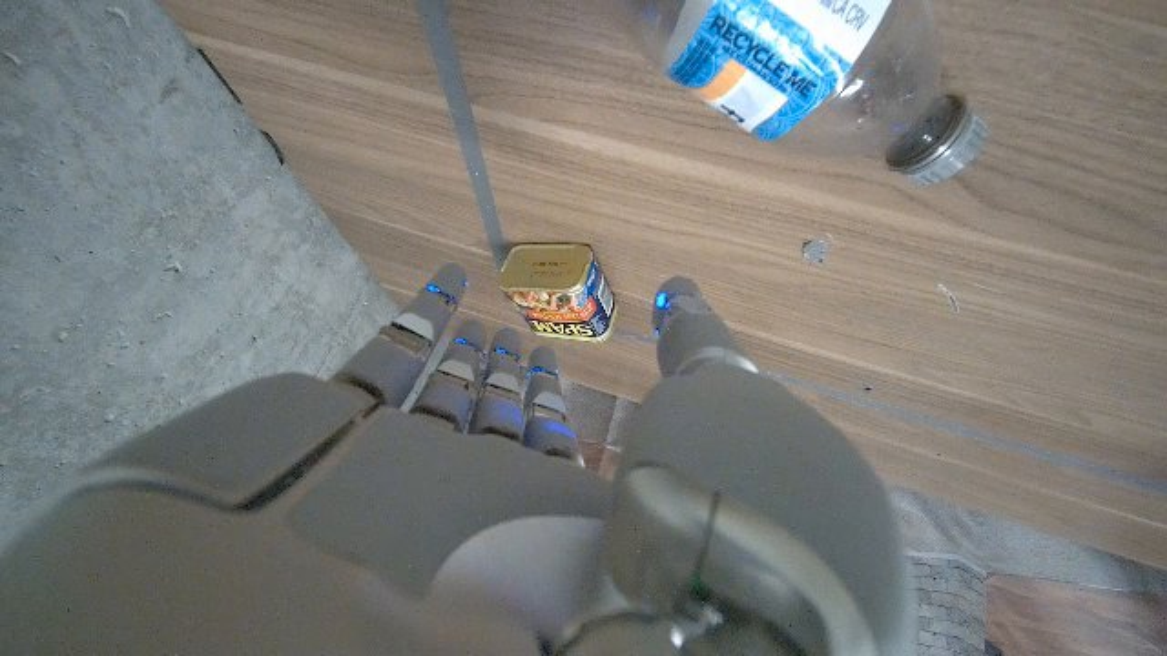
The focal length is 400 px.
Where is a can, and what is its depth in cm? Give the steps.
Location: (553, 283)
Opposite edges: (504, 292), (611, 292)
Size in the image = 611 - 504 = 107 px
True size ≈ 10.1 cm
Depth = focal length × true size / size in the image = 400 × 10.1 / 107 = 37.8 cm
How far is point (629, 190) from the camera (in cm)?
29.6
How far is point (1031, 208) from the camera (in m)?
0.22
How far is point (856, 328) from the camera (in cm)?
35.4
